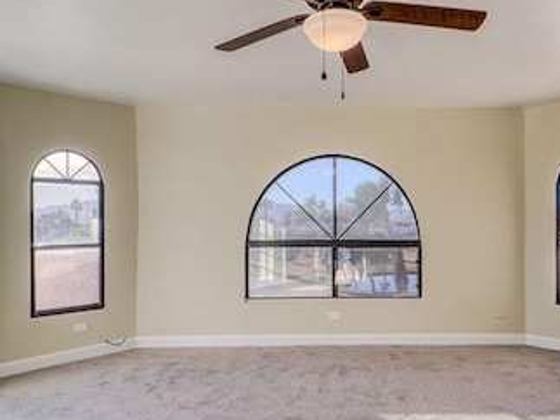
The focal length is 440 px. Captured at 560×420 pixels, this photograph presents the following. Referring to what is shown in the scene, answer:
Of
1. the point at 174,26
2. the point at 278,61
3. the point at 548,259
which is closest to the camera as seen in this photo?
the point at 174,26

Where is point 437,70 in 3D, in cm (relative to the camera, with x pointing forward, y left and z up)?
(359, -135, 117)

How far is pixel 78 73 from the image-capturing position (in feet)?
13.2

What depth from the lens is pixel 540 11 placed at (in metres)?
2.51

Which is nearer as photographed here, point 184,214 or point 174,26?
point 174,26

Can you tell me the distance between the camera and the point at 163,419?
10.5 ft

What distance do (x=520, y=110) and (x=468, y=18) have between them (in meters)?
3.23

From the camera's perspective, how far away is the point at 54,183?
4668 millimetres

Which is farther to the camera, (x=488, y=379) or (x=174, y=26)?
(x=488, y=379)

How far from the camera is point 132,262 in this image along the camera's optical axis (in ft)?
16.6

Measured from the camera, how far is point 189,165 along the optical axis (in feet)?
16.7

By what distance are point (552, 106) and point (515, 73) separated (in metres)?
1.25

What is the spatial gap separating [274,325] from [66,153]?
2.80 m

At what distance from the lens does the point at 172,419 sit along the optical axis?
3.19 meters

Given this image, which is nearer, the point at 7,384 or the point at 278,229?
the point at 7,384

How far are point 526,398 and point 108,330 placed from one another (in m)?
4.09

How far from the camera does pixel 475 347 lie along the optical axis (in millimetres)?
4536

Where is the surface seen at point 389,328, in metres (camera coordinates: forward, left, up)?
(4.81, -1.28, -1.36)

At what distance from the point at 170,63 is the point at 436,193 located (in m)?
3.04

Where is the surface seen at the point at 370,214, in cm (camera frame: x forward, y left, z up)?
(495, -107, -6)

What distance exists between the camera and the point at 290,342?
16.0 feet

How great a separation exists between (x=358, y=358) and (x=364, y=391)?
86cm

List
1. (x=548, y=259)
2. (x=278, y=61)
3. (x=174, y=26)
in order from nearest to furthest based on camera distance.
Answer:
(x=174, y=26), (x=278, y=61), (x=548, y=259)
